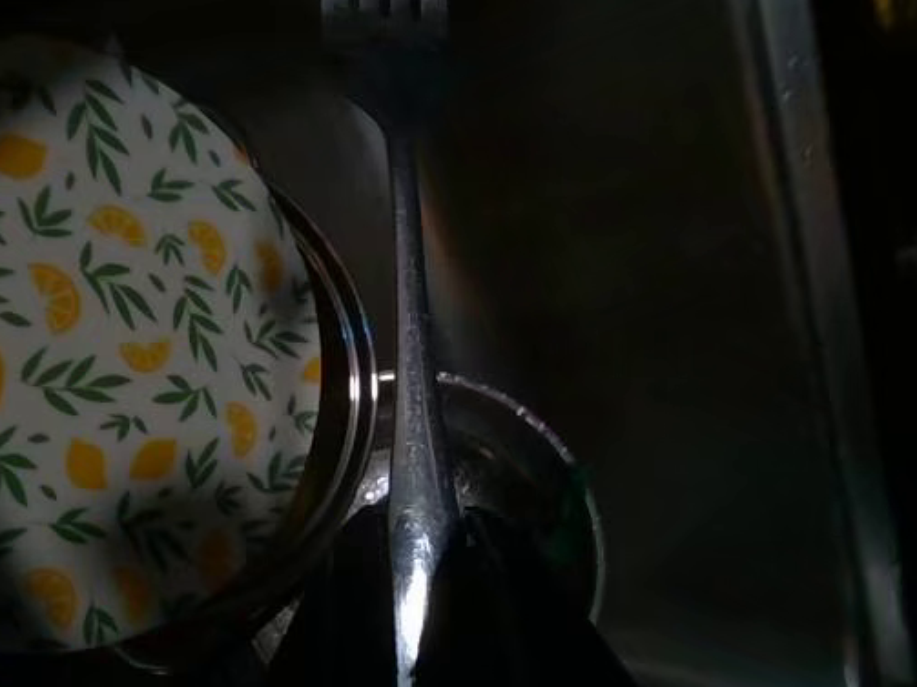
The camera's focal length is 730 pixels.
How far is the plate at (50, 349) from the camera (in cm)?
21.4
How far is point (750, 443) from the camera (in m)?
0.34
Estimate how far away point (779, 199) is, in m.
0.29
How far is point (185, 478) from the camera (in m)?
0.24
